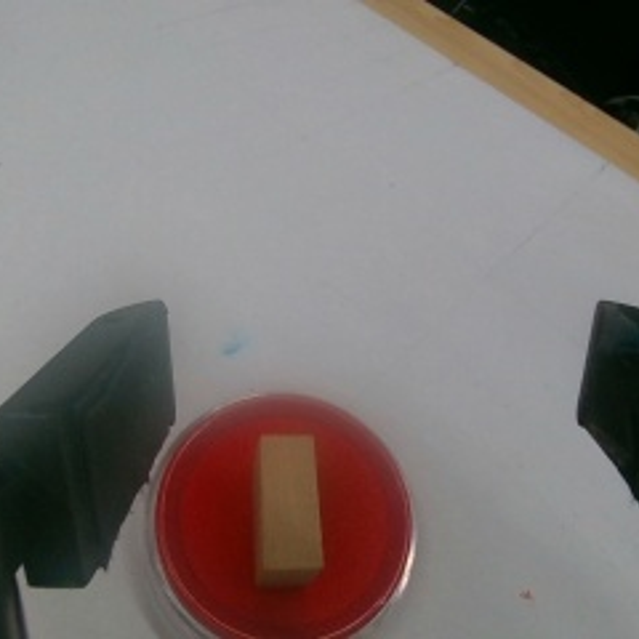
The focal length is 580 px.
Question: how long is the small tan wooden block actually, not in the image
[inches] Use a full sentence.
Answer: The physical length of the small tan wooden block comes to roughly 1.5 inches.

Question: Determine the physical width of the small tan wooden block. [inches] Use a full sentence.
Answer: A gripper closing on the small tan wooden block needs an opening of about 0.6 inches.

